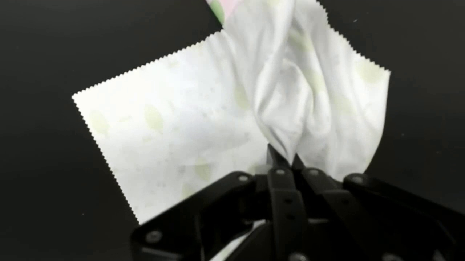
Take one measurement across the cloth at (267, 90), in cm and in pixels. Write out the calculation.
Physical size ≈ 20.5 cm
Edges: (89, 129), (379, 66)
Size in pixels = √((379 − 89)² + (129 − 66)²) = 297 px
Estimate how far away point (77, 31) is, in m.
0.18
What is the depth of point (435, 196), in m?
0.20
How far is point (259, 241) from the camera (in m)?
0.09
